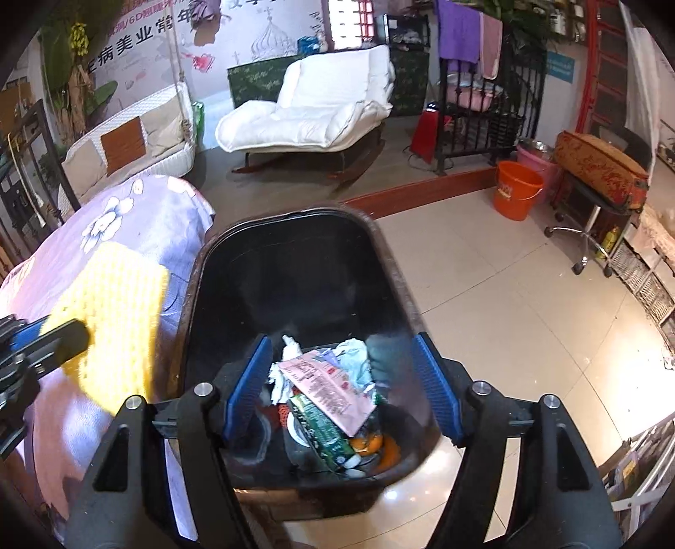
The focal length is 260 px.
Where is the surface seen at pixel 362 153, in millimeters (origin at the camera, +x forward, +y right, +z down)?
(1344, 111, -673)

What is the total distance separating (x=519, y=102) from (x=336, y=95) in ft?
4.284

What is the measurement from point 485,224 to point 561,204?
73.6 centimetres

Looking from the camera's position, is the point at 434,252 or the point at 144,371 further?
the point at 434,252

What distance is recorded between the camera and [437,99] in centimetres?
205.4

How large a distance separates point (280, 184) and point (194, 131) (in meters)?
0.675

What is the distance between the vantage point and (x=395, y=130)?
1.865 metres

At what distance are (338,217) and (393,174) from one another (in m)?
1.143

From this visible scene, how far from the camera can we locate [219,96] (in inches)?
72.67

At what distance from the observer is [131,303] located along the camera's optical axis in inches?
3.85

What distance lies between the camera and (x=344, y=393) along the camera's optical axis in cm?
32.6

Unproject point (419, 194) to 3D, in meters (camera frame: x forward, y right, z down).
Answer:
(1.283, 0.406, -0.416)

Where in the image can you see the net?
[110, 313]

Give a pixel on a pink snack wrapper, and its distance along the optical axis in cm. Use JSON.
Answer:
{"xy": [329, 389], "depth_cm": 31.6}

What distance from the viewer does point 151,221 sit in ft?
0.871

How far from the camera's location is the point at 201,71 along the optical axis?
5.182 ft

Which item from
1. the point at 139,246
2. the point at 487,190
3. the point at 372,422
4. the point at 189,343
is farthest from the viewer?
the point at 487,190

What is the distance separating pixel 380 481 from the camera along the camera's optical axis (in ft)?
0.377

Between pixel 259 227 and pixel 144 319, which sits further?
pixel 259 227

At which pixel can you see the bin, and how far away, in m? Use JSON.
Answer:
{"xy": [211, 270], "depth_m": 0.267}
